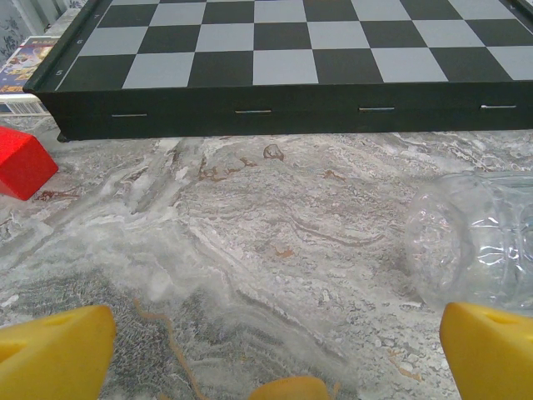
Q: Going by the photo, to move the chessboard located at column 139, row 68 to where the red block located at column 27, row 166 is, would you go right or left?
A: left
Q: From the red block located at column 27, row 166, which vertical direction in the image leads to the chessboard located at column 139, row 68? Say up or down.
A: up
